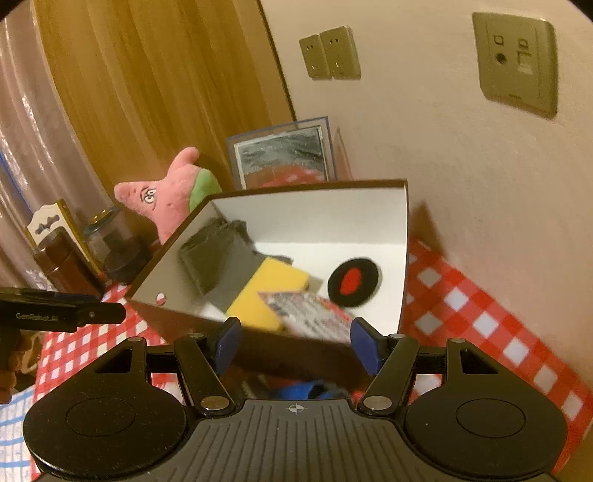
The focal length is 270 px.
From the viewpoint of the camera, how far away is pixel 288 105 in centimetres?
61.8

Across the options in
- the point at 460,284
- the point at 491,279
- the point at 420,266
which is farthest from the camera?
the point at 420,266

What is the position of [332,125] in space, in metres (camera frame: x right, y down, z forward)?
(0.072, -0.263, 0.511)

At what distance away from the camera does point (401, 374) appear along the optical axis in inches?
2.70

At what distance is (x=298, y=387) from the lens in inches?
10.72

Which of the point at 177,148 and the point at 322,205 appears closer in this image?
the point at 322,205

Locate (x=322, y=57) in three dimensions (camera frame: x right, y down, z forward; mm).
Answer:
(45, -346, 390)

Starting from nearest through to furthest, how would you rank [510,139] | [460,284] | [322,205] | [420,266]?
[510,139] < [460,284] < [420,266] < [322,205]

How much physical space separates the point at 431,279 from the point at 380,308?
0.09 m

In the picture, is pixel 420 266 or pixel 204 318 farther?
pixel 420 266

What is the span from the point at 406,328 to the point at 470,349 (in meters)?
0.26

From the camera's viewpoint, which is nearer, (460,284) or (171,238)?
(460,284)

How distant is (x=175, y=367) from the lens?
0.274 feet

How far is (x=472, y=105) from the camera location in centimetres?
21.1

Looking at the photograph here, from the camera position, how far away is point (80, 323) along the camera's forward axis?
0.542 ft

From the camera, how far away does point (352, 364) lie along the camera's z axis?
218 millimetres

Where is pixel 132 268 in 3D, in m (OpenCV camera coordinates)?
(-0.357, 0.026, 0.530)

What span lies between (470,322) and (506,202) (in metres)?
0.15

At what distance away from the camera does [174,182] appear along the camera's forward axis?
0.52 meters

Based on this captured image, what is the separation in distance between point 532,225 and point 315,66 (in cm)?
44.0

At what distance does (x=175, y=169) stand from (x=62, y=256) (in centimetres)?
32.7

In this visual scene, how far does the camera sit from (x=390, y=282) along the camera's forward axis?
1.204ft

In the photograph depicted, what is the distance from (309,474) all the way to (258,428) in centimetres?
1.5
